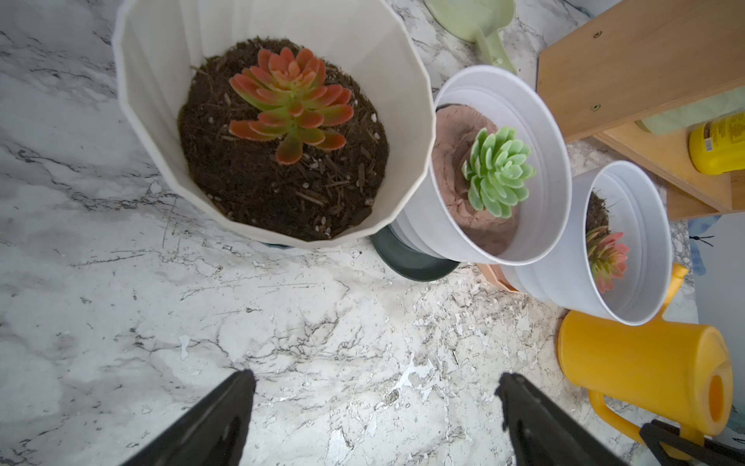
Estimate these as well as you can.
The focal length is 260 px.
1. Which way is the pink succulent at (606, 258), left or right of the gripper jaws?
right
2. Which way is the cream faceted pot at (402, 80), left or right of the gripper jaws?
right
3. Which way is the orange succulent at (290, 103), left or right of the gripper jaws?
left
4. Which way is the green succulent at (498, 171), left or right of the gripper jaws?
right
5. Along the tool's pointing axis, how far past the tip is the pink succulent at (606, 258)? A rough figure will do.
14cm
6. From the gripper's perspective, how far above or below its aim is the orange succulent at (290, 103)? A rough figure will do.
up by 8cm
